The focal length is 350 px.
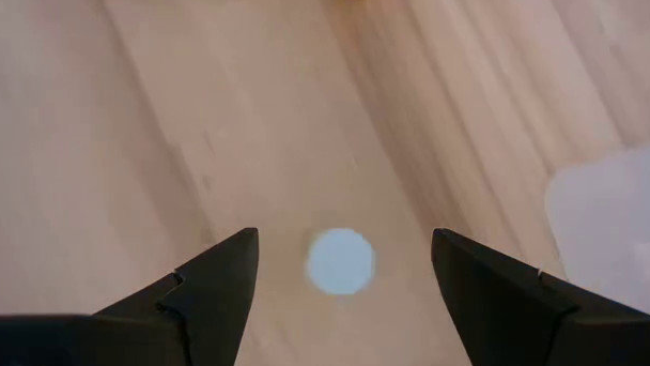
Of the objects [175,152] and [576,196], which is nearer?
[175,152]

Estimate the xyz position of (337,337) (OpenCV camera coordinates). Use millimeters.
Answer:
(7, 88, 201)

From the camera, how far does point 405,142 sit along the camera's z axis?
0.213m

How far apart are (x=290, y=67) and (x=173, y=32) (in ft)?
0.231

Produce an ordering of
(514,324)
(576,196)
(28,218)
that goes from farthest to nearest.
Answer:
(576,196) > (28,218) > (514,324)

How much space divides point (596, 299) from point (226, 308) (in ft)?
0.241

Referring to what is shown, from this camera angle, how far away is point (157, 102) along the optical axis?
0.197 metres

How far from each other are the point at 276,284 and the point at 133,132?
0.387ft

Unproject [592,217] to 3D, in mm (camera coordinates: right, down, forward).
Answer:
(166, 22, 220)

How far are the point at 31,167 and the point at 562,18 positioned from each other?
1.086 feet

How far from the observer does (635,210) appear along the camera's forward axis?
22.3 centimetres

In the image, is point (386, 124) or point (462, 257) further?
point (386, 124)

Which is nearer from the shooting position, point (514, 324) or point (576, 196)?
point (514, 324)

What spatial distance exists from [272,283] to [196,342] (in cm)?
13.8

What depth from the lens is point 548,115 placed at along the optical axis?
22.2 centimetres

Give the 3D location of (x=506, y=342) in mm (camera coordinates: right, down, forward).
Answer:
(38, 34, 74)

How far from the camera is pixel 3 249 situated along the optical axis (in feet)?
0.599

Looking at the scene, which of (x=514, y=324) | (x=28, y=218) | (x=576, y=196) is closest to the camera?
(x=514, y=324)

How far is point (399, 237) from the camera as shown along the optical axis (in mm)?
209

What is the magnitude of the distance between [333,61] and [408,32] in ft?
0.168

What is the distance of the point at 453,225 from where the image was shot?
0.701 ft

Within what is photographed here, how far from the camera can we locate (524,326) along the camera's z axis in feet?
0.224

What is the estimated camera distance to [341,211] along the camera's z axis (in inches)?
8.10
